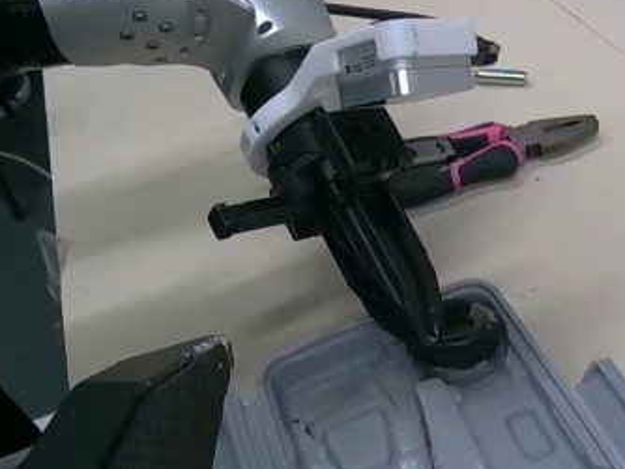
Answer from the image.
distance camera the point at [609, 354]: ~317 millimeters
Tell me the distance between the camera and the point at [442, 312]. ~316 millimeters
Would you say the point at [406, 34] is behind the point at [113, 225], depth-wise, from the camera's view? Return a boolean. False
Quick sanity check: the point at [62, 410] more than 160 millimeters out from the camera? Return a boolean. False
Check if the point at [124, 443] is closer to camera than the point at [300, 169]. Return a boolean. True
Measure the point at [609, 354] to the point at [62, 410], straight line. ~290 millimeters
